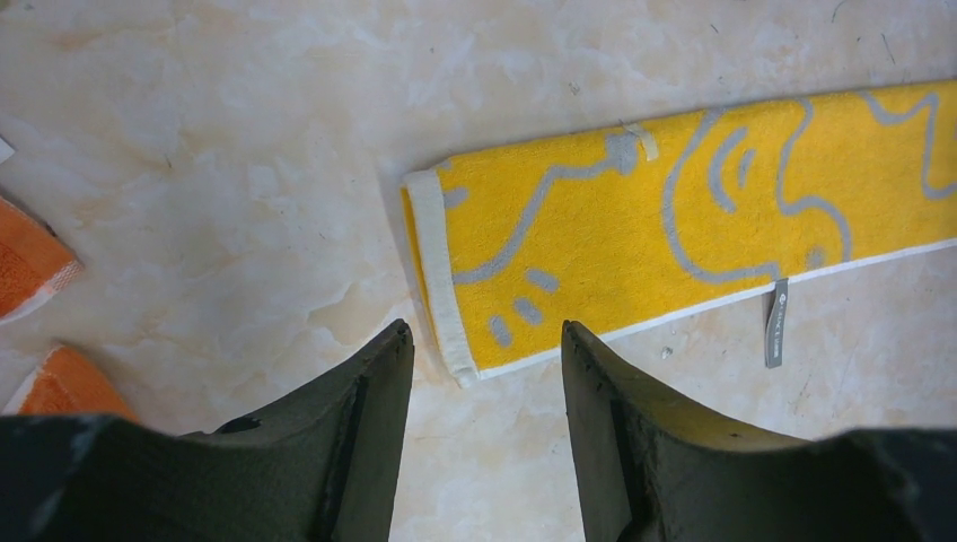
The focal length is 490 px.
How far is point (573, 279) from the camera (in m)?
0.28
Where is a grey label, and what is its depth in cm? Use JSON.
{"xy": [775, 321], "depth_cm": 34.2}
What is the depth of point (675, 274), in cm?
30.1
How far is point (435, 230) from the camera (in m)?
0.26
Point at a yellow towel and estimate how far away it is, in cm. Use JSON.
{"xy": [623, 226], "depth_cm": 28.6}
